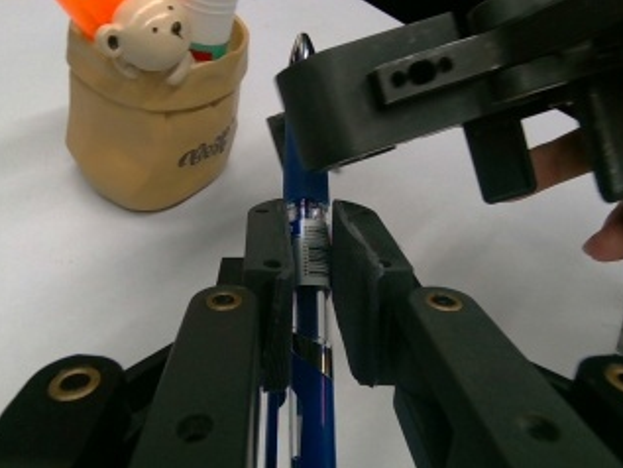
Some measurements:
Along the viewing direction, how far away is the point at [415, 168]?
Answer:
The depth is 29.7 cm.
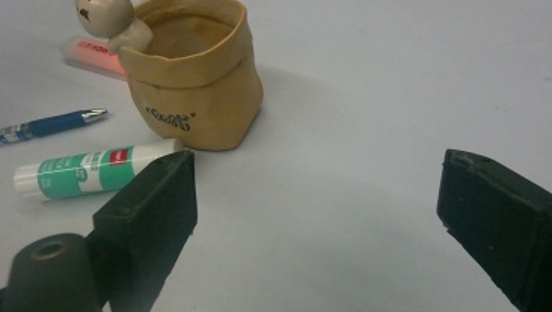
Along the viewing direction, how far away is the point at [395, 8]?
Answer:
The depth is 30.1 cm.
